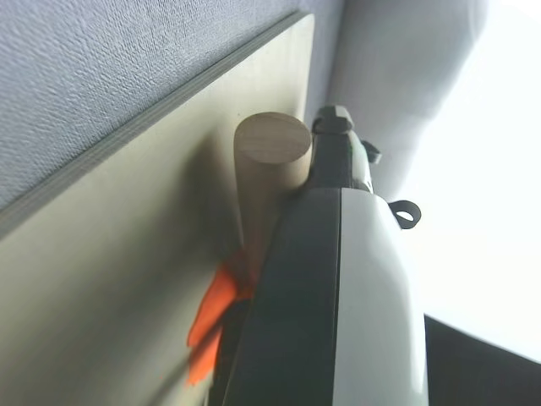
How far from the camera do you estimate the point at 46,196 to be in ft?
0.181

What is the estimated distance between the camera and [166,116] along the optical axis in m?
0.076

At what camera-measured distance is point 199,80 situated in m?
0.087

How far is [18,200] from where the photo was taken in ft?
0.171

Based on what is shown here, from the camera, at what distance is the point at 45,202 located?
5.5cm
